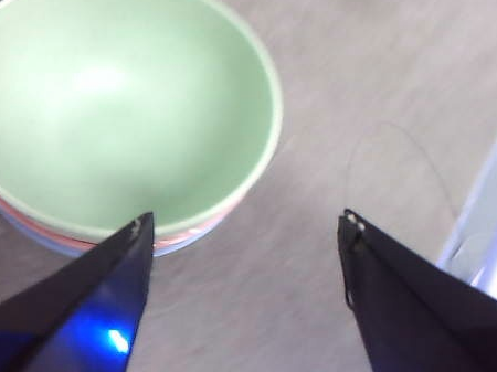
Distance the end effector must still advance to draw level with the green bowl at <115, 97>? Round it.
20 centimeters
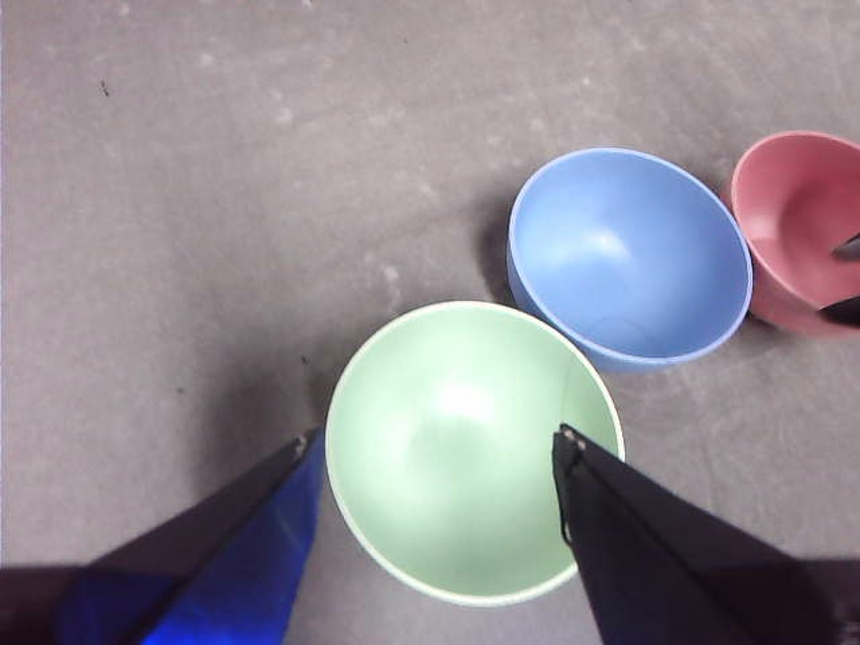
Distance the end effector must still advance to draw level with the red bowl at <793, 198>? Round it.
34 centimeters
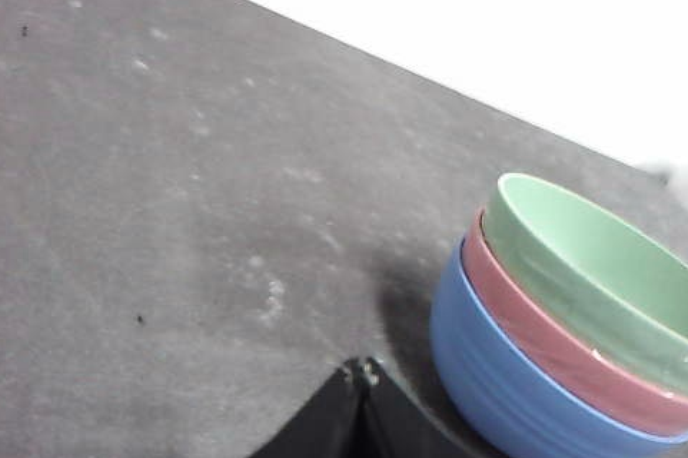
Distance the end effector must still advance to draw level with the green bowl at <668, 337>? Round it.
11 centimeters
